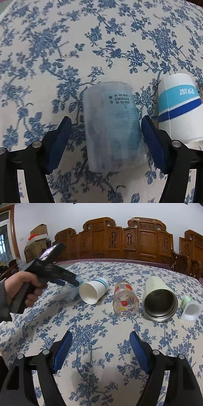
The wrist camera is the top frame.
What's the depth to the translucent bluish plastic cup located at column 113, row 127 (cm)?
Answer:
10.7 cm.
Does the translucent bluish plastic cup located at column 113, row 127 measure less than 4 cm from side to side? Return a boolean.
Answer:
False
